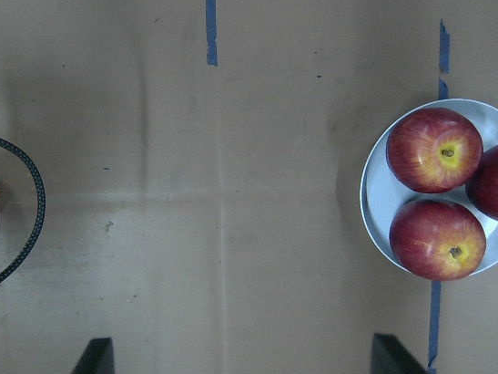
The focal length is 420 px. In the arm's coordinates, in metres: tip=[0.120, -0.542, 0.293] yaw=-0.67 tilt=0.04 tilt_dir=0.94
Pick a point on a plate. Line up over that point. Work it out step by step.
Plate: at (383, 193)
Spot straight below the gripper: (223, 232)
Offset right in the picture: about 0.167 m
Offset up in the picture: about 0.037 m
Picture right, in the arm's axes = (cos(yaw), sin(yaw)) = (cos(-0.67), sin(-0.67)) = (0.784, -0.621)
Picture up, in the arm's axes = (-sin(yaw), cos(yaw)) = (0.621, 0.784)
Move = offset right * picture right + offset up * picture up = 0.167 * (0.784, -0.621) + 0.037 * (0.621, 0.784) = (0.154, -0.075) m
New position = tip + move = (0.120, -0.542) + (0.154, -0.075) = (0.274, -0.617) m
Length of the move = sqrt(0.154^2 + (-0.075)^2) = 0.171 m
Lined up already (within 0.02 m)? 0.171 >= 0.02, so no
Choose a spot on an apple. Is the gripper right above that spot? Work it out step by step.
Apple: at (434, 145)
Spot straight below the gripper: (223, 232)
Offset right in the picture: about 0.185 m
Offset up in the picture: about 0.083 m
Picture right, in the arm's axes = (cos(yaw), sin(yaw)) = (cos(-0.67), sin(-0.67)) = (0.784, -0.621)
Picture up, in the arm's axes = (-sin(yaw), cos(yaw)) = (0.621, 0.784)
Move = offset right * picture right + offset up * picture up = 0.185 * (0.784, -0.621) + 0.083 * (0.621, 0.784) = (0.197, -0.050) m
New position = tip + move = (0.120, -0.542) + (0.197, -0.050) = (0.317, -0.592) m
Length of the move = sqrt(0.197^2 + (-0.050)^2) = 0.203 m
Lined up (within 0.02 m)? 0.203 >= 0.02, so no
